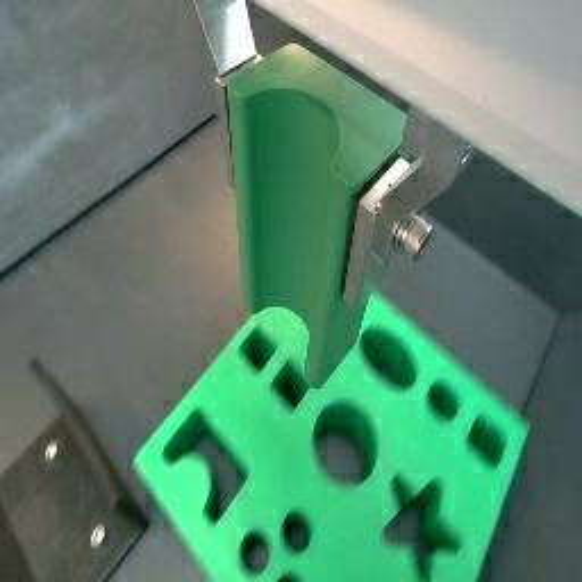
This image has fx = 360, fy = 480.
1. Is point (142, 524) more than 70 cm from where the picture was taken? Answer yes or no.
no
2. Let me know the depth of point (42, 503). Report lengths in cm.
about 29.7 cm
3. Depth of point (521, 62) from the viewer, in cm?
about 6.0 cm
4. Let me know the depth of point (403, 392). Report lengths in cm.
about 30.3 cm
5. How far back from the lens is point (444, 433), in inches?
about 11.4 in
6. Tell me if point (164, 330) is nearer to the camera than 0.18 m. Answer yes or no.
no
